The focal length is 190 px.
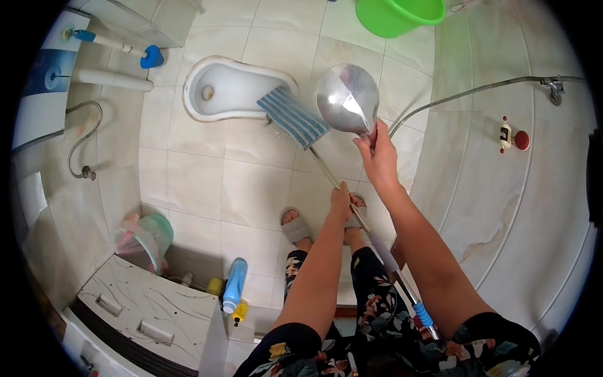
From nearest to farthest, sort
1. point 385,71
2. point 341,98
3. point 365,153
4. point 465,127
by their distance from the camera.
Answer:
point 341,98, point 365,153, point 465,127, point 385,71

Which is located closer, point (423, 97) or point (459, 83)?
point (459, 83)

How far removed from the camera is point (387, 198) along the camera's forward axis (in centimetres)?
34.0

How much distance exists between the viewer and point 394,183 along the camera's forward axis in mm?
344

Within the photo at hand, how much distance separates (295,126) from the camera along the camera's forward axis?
0.645 metres

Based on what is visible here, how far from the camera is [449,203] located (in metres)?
0.637

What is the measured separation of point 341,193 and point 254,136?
0.453 m

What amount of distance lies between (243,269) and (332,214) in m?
0.667

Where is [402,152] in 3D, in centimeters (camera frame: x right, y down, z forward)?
(48.3, -13.4, 89.4)

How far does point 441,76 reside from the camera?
0.715 m

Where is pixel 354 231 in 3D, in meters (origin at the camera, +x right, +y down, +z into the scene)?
(0.211, 0.233, 0.826)

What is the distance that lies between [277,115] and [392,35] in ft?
2.321

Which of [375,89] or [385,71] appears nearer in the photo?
[375,89]

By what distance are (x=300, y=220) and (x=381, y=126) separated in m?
0.627

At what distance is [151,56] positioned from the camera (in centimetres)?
48.5

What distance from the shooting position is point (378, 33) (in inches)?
26.94

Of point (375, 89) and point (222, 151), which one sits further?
point (222, 151)

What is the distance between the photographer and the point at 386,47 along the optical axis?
0.709 meters

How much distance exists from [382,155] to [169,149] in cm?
88.7

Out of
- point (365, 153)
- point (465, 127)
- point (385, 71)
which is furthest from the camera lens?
point (385, 71)

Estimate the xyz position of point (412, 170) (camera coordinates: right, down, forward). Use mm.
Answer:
(551, -43, 908)

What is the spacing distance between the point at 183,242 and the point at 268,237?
49.1 cm

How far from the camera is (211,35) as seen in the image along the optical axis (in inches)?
24.69
